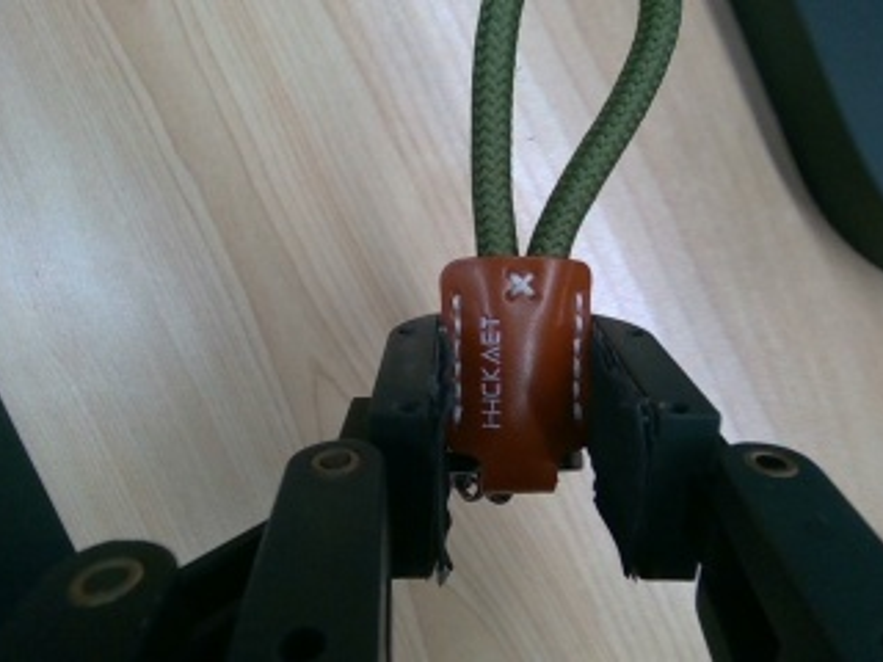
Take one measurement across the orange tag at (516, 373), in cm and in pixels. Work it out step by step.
True size ≈ 3.6 cm
Edge pixels: (516, 257), (516, 492)
Size in pixels = 492 − 257 = 235 px
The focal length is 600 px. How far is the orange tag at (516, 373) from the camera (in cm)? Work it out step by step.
Depth = focal length × true size / size in pixels = 600 × 3.6 / 235 = 9.2 cm
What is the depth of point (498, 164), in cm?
9.1
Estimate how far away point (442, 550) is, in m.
0.08
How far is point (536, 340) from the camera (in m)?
0.09
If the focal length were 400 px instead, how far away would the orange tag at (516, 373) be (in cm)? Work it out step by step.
Depth = focal length × true size / size in pixels = 400 × 3.6 / 235 = 6.1 cm
